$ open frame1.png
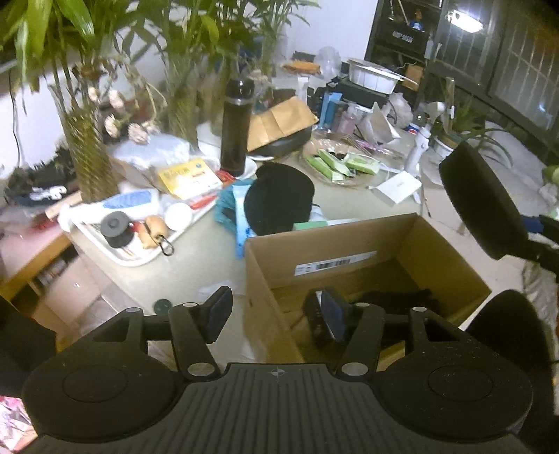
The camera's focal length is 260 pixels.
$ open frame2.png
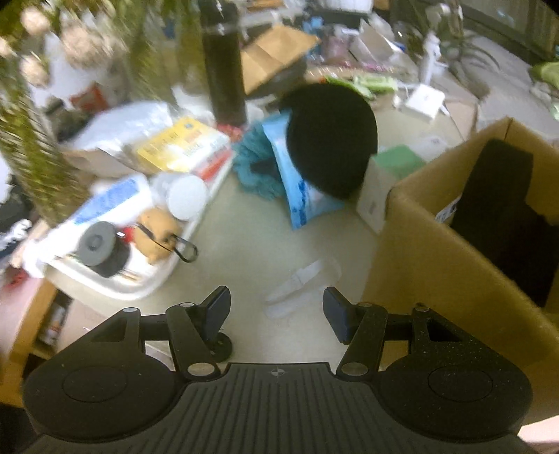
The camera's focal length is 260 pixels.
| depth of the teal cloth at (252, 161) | 29.2 cm |
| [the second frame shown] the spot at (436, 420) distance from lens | 3.6 cm |
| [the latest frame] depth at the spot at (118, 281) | 25.8 cm |
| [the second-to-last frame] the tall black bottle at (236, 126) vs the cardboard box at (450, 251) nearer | the cardboard box |
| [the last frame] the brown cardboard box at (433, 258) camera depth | 10.0 cm |
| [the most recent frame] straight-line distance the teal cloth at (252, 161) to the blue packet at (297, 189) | 6.4 cm |
